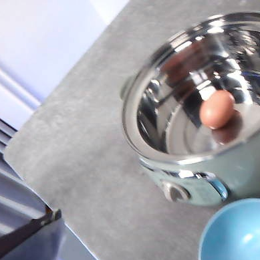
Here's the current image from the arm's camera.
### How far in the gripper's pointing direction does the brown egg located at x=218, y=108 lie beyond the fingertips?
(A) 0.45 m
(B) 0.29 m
(B)

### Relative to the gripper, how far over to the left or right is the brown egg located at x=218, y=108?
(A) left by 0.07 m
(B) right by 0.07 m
(B)

